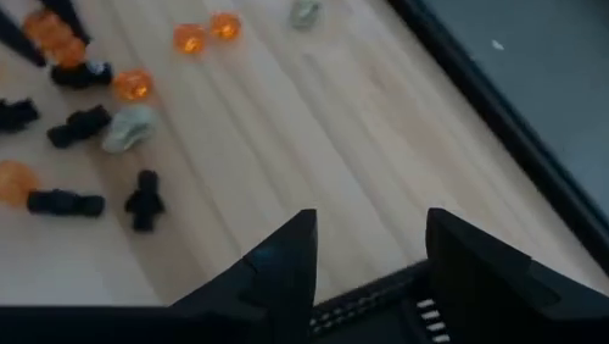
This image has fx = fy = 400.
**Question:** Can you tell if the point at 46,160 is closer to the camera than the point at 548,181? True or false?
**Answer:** True.

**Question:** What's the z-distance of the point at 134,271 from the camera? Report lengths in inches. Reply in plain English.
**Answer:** 8.8in.

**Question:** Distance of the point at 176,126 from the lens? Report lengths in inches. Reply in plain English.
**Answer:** It's about 10.5in away.

